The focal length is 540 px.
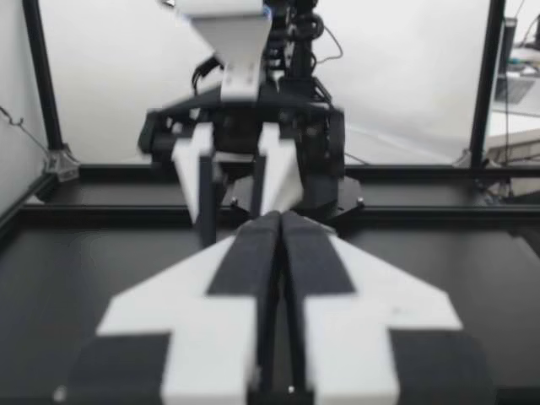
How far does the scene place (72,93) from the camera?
2.995ft

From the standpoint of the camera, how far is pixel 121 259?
0.68 m

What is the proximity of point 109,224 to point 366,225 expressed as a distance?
1.202ft

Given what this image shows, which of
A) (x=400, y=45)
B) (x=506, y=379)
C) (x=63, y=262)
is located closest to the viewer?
(x=506, y=379)

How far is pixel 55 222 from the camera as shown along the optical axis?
2.549 ft

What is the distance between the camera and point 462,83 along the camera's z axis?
899 mm

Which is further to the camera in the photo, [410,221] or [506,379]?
[410,221]

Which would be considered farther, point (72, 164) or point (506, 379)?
point (72, 164)

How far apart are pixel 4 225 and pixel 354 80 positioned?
60.7cm

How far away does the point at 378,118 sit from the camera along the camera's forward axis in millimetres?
975

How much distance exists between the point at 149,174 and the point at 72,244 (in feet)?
0.80

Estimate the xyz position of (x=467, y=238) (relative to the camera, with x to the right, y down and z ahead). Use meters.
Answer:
(0.244, 0.052, 0.726)

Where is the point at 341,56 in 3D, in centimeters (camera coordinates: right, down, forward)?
(9.5, -25.1, 94.3)

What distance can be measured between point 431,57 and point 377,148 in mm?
191

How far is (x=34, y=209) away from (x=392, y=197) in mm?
537

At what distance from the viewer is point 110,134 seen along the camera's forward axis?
96.0 cm

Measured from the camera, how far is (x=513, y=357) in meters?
0.52

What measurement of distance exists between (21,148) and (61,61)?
0.17 m

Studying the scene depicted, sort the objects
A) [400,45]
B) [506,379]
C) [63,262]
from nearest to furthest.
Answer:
[506,379] < [63,262] < [400,45]

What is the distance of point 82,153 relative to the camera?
95.9 centimetres

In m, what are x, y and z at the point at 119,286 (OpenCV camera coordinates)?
(-0.196, 0.102, 0.631)

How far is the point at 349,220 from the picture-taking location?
772mm
